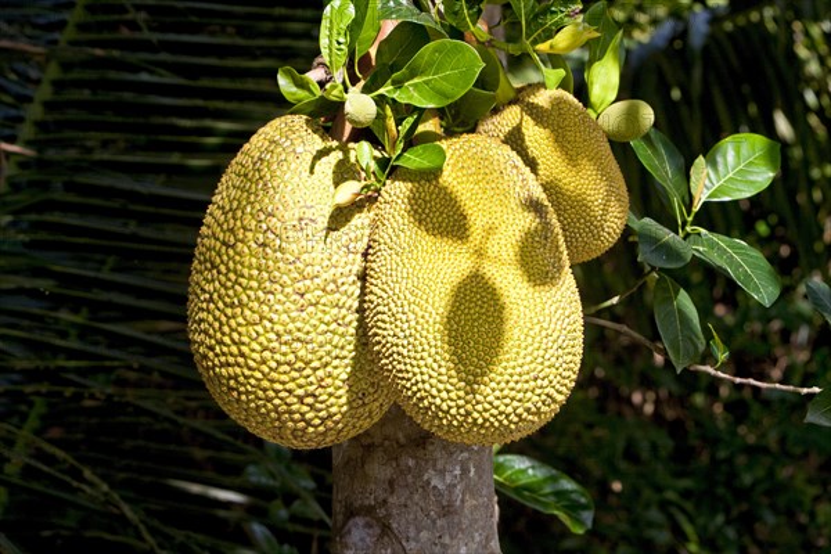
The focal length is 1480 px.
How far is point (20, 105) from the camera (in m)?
2.588
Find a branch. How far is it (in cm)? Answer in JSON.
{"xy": [700, 369], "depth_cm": 196.7}
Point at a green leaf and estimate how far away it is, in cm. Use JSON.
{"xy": [435, 75], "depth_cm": 169.6}
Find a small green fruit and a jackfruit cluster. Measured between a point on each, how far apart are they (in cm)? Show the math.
Small green fruit: pixel (626, 119), depth ≈ 188.3 cm
Jackfruit cluster: pixel (405, 279), depth ≈ 169.0 cm
Difference across the image ≈ 34.7 cm
Depth difference = 188.3 − 169.0 = 19.3 cm
Distance = √(difference across the image² + depth difference²) = √(34.7² + 19.3²) = 39.7 cm
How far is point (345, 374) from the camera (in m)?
1.745
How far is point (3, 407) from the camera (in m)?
2.366
